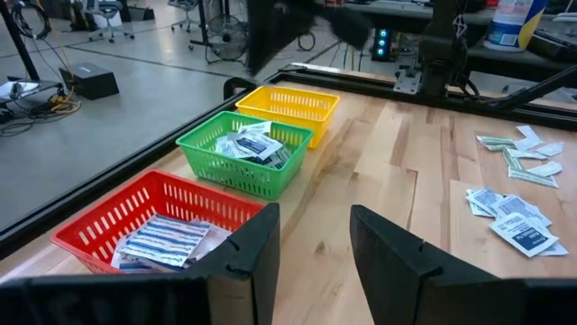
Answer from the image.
Checking: how far is the surface at column 186, row 52 from my camera right now? Use meters.
The distance from the camera to the surface at column 186, row 52 is 4.25 meters.
Compared with the surface at column 450, row 166, is the surface at column 110, row 78 farther from the camera? Answer yes or no.
yes
Say the depth of the surface at column 141, row 125. Use meters.
The range from the camera to the surface at column 141, row 125 is 2.34 meters.
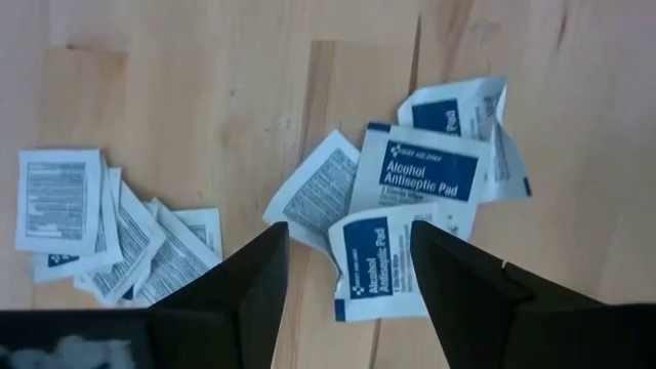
Checking: how far is the surface at column 135, row 217 from my camera right now? Use meters.
The distance from the camera to the surface at column 135, row 217 is 0.15 meters.
Compared with the surface at column 458, row 76, is the surface at column 94, row 65 farther from the camera? Answer yes or no.
yes
Say the depth of the surface at column 24, row 308. Use meters.
The range from the camera to the surface at column 24, row 308 is 0.17 meters.
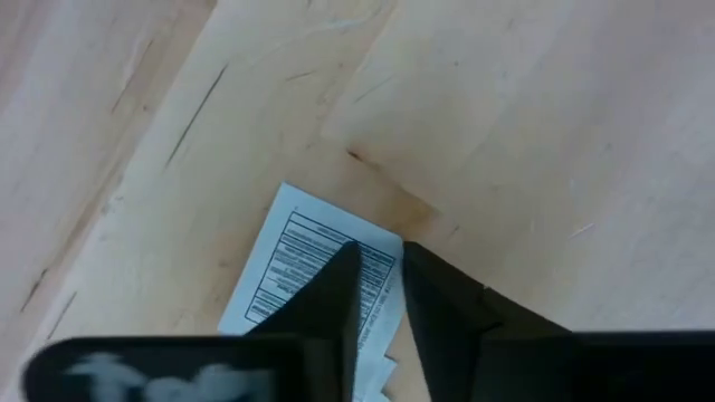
Checking: how far is the surface at column 460, row 99 from my camera right now? Use meters.
The distance from the camera to the surface at column 460, row 99 is 0.09 meters.
Say the depth of the surface at column 89, row 84. Use meters.
The range from the camera to the surface at column 89, row 84 is 0.10 meters.
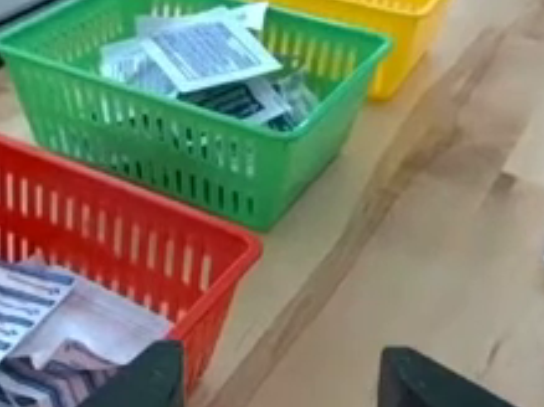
Checking: how far is the surface at column 495, row 63 from my camera right now? Use meters.
The distance from the camera to the surface at column 495, row 63 is 0.50 meters.
Say the depth of the surface at column 83, row 286. Use meters.
The range from the camera to the surface at column 83, row 286 is 0.27 meters.
